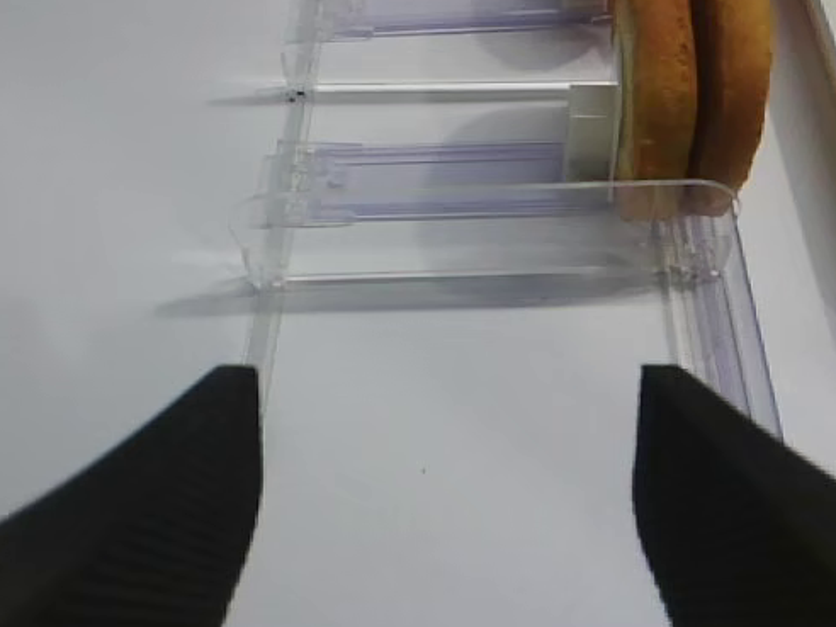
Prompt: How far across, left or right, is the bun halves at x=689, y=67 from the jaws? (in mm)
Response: 76mm to the right.

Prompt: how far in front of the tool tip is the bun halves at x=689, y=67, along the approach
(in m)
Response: 0.157m.

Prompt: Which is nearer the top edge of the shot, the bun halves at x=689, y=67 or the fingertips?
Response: The bun halves at x=689, y=67.

